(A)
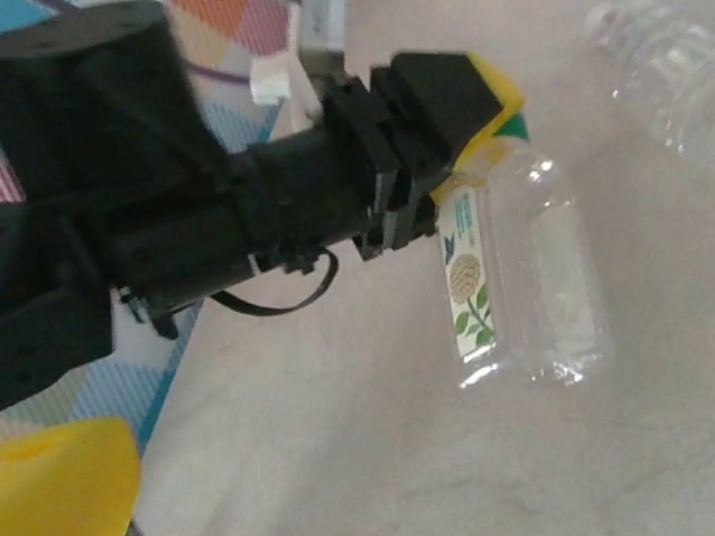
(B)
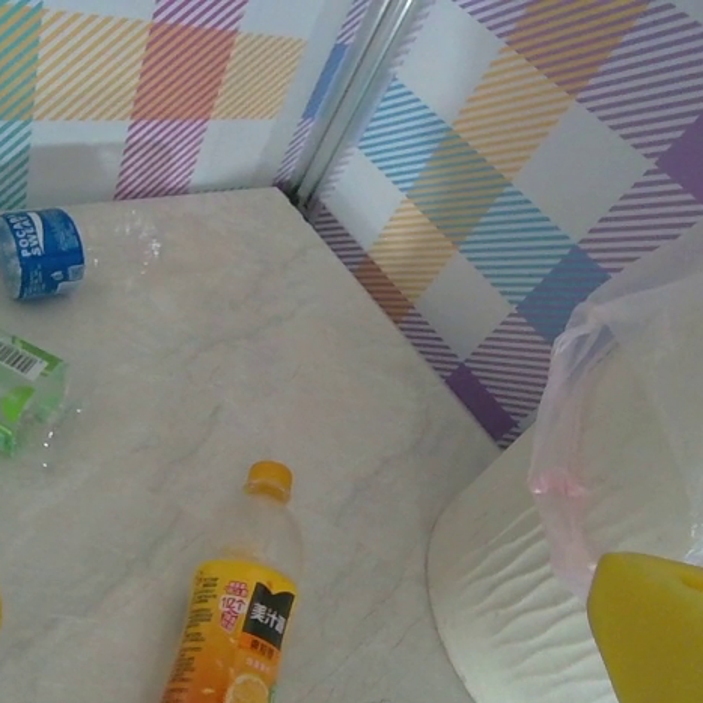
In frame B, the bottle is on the left.
